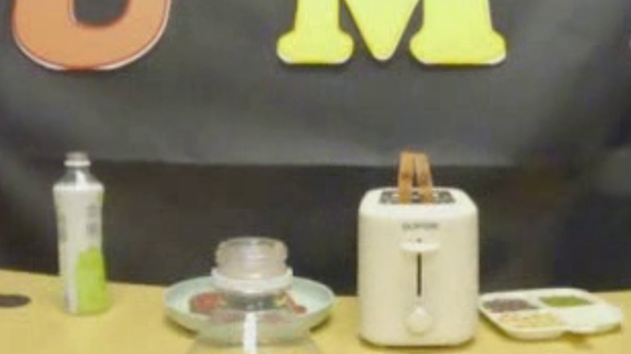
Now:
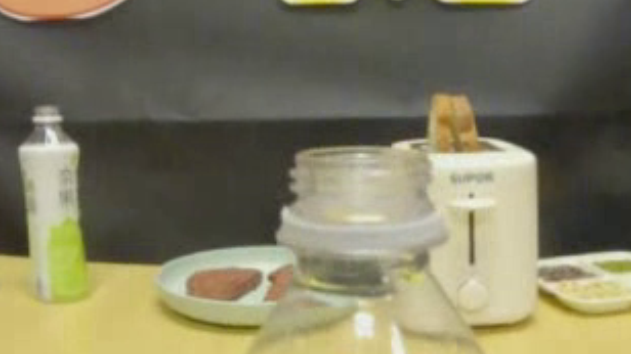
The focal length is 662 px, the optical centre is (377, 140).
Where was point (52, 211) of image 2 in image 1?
[79, 240]
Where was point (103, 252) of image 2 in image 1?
[121, 274]
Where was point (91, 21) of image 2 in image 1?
[114, 72]
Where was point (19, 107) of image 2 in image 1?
[50, 147]
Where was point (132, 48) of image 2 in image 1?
[149, 97]
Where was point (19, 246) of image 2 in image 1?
[50, 267]
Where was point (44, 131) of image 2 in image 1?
[74, 174]
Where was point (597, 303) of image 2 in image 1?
[530, 332]
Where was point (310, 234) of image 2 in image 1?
[224, 285]
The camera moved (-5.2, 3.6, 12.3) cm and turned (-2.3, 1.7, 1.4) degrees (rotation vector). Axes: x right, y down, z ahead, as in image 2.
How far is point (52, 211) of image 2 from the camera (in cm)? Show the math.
Same point in image 1: (79, 240)
Lens distortion: too large to triangulate
Depth by eye ≈ 60.1 cm
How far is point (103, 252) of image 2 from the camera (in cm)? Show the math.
Same point in image 1: (121, 274)
Lens distortion: too large to triangulate
Depth by eye ≈ 82.8 cm
